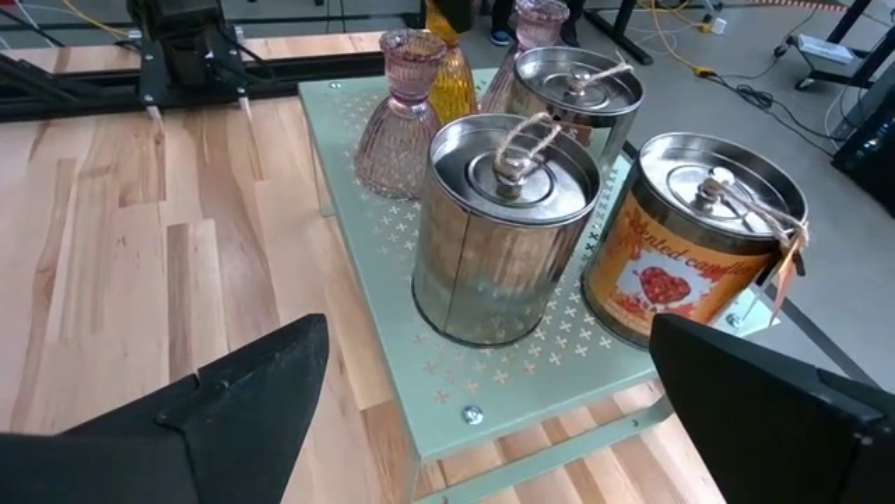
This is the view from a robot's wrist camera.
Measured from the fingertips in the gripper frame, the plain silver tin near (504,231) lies 0.8 centimeters right, 0.1 centimeters up and 7.4 centimeters forward.
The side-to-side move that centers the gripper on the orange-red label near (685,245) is 8.9 centimeters right.
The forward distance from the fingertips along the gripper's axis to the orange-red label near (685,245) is 8.9 centimeters.
